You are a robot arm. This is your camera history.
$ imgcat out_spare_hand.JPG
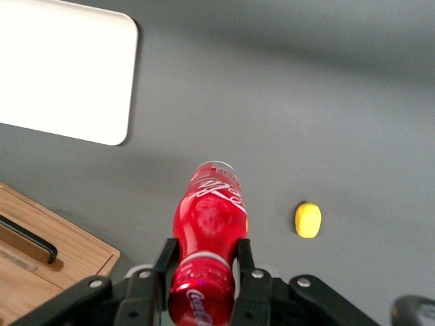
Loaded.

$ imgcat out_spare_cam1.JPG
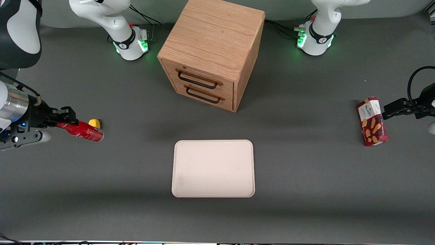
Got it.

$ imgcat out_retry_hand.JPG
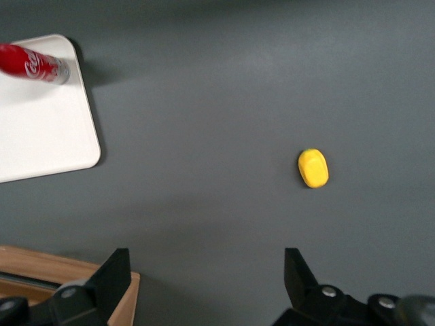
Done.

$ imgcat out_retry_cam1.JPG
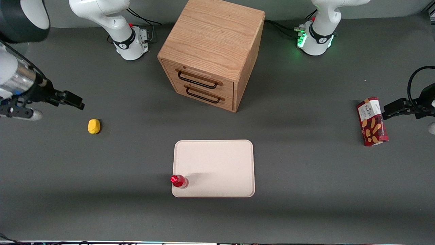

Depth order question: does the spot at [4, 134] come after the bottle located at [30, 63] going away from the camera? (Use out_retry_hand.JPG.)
yes
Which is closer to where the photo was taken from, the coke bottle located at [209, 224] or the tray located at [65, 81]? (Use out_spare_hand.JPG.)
the coke bottle
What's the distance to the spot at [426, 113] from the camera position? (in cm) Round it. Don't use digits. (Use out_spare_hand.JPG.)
fifty-four centimetres
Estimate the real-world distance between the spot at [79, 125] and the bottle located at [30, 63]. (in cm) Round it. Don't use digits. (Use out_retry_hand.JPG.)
fifteen centimetres
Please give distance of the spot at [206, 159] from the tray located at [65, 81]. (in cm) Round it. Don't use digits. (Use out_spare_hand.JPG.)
thirty-four centimetres
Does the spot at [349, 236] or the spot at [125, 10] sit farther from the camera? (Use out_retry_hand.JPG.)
the spot at [349, 236]
